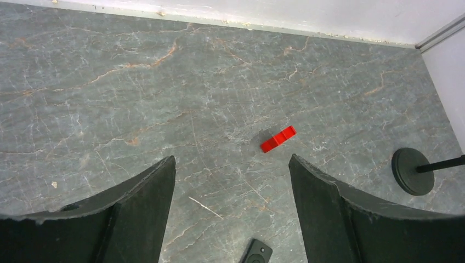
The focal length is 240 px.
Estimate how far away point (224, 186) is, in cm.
42.4
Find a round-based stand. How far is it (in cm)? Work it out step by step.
Position in the image: (415, 182)
Edge pixels: (402, 148), (422, 194)
Span in the image = √((422 − 402)² + (194 − 148)²) = 50 px
Actual span ≈ 11.2 cm
Distance = focal length × actual span ÷ span in the image = 240 × 11.2 ÷ 50 = 53.8 cm
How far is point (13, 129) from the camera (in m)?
0.356
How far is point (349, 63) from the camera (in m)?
0.627
